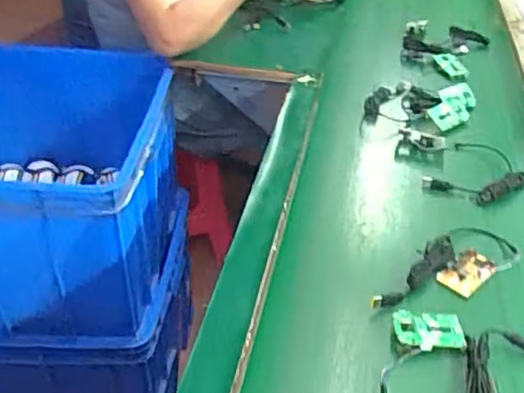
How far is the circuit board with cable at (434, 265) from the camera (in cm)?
73.6
